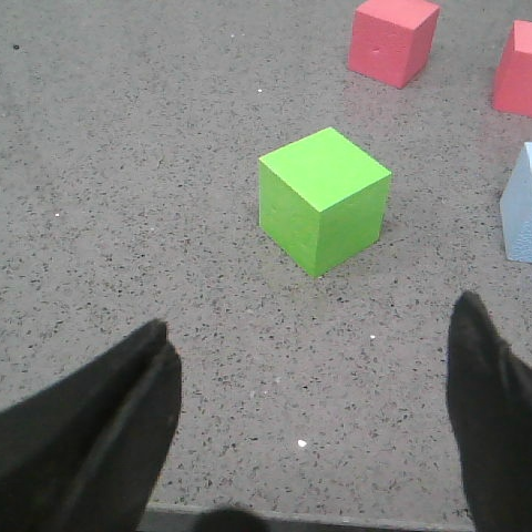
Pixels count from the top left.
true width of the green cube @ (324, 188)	9.0 cm.
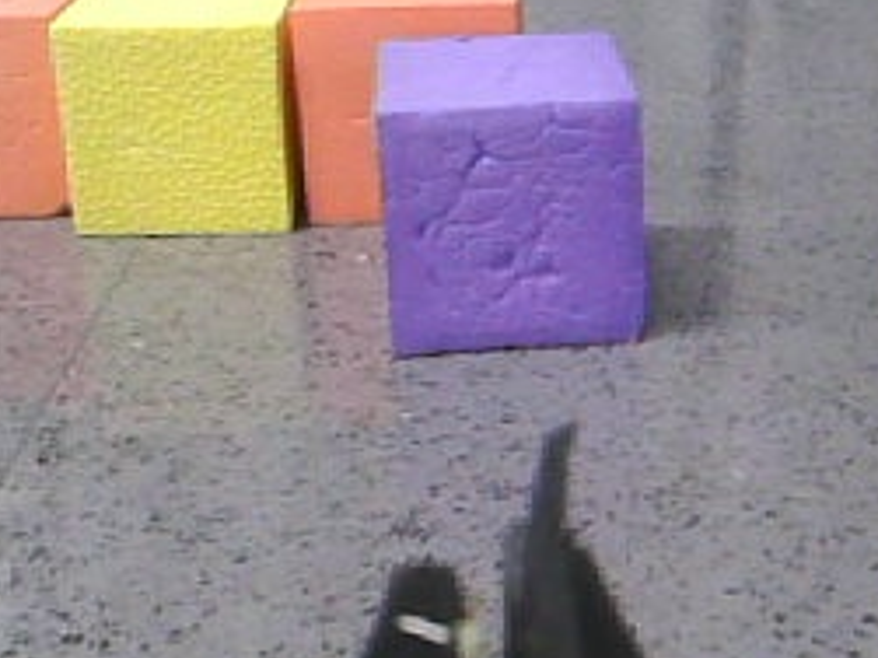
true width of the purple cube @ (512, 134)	5.6 cm.
